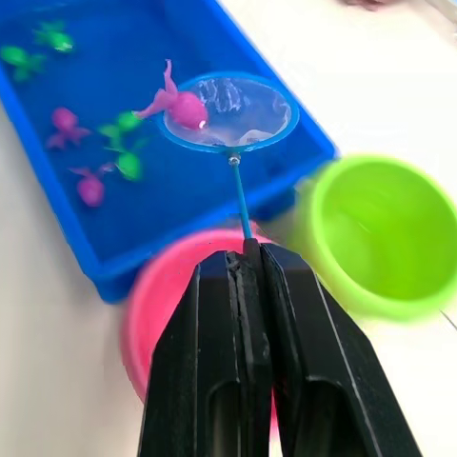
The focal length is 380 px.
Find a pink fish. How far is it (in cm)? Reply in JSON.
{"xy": [64, 119], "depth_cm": 30.0}
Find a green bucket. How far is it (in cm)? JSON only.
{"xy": [381, 233], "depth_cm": 29.4}
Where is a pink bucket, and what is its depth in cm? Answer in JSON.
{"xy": [161, 285], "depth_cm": 22.1}
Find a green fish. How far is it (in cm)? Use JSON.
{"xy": [14, 56], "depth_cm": 32.2}
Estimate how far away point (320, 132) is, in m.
0.278
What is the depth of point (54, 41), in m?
0.339
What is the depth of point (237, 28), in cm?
32.1
